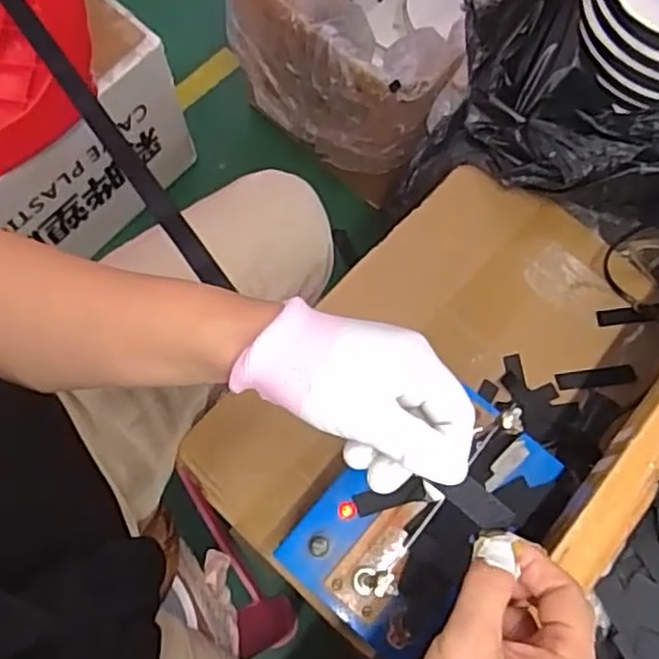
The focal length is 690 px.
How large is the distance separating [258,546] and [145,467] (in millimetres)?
118

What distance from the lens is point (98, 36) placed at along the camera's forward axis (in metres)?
0.927

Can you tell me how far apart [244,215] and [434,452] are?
1.346ft

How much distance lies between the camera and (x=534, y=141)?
0.633m

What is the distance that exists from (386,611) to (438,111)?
549mm

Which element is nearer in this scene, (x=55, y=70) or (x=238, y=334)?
(x=238, y=334)

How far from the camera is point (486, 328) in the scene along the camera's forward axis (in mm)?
631

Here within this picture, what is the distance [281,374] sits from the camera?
0.327 meters

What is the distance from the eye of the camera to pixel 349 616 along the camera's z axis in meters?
0.441

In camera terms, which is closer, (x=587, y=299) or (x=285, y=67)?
(x=587, y=299)

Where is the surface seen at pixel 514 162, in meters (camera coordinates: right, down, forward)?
(0.183, -0.164, 0.679)

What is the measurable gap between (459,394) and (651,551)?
0.159 metres

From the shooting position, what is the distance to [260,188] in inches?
26.74

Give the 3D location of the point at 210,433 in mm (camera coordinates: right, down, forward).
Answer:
(-102, 89, 594)

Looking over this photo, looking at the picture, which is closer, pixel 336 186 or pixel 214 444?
pixel 214 444

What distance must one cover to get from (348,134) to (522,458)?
683 mm

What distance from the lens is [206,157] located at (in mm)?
1275

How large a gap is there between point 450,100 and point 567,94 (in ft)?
0.425

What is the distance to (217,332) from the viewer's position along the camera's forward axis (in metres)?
0.330

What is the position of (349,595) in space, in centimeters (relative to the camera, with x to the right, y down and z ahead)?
(1.3, 17.2, 44.1)

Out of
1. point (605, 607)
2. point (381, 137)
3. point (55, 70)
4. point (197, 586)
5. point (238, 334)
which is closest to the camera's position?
point (238, 334)

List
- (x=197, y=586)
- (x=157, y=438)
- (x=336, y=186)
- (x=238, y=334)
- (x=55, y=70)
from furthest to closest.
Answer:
(x=336, y=186), (x=197, y=586), (x=157, y=438), (x=55, y=70), (x=238, y=334)

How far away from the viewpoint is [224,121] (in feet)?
4.192
